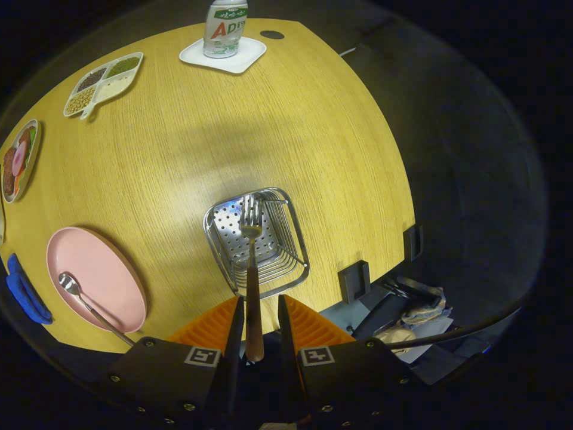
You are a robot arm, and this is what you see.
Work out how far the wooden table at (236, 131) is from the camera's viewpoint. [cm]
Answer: The wooden table at (236, 131) sits about 24.5 centimetres away.
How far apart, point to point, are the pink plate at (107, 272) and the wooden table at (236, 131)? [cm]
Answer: They're about 31.2 centimetres apart.
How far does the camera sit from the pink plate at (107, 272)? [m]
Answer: It's roughly 0.177 metres from the lens.
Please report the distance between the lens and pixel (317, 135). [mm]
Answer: Around 289 millimetres.
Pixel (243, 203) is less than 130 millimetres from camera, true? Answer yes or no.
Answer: no
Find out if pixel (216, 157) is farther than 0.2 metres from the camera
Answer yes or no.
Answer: yes
